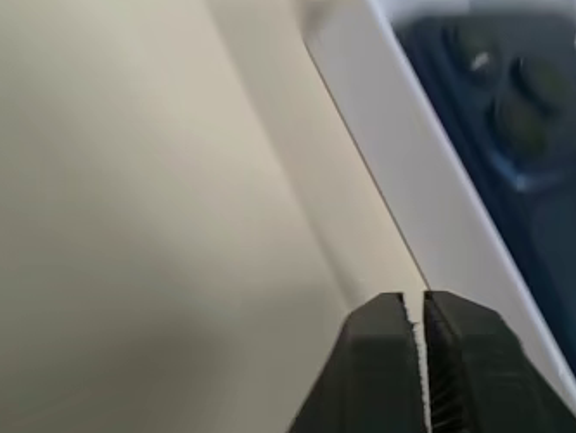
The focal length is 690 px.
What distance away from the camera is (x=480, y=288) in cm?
12.8

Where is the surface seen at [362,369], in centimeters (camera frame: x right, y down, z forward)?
(0.8, 1.6, 7.1)

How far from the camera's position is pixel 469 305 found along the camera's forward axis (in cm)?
8.5

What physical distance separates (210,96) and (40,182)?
39 mm

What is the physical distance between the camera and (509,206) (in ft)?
0.453

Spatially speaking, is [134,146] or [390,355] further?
[134,146]

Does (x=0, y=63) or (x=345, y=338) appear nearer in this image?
(x=345, y=338)

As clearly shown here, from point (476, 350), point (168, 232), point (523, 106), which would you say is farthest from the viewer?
point (523, 106)

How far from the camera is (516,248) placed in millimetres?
133

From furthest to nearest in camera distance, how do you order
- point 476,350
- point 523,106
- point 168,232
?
point 523,106 → point 168,232 → point 476,350

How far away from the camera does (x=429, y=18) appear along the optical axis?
0.493 feet

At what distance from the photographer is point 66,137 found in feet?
0.362

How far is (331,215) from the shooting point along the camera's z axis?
0.134 meters

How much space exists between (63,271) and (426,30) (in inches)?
3.62

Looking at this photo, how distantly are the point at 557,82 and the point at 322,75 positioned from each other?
0.189ft

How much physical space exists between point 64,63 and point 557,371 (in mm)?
99

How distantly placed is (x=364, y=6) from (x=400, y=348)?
0.085m

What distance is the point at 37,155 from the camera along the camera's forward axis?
107 millimetres

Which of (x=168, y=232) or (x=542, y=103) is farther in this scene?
(x=542, y=103)

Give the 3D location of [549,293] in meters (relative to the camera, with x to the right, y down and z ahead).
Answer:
(0.053, 0.016, 0.133)

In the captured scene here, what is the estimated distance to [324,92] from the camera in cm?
14.9

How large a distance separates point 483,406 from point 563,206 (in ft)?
0.309

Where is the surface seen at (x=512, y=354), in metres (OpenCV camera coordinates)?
(0.025, 0.015, 0.072)
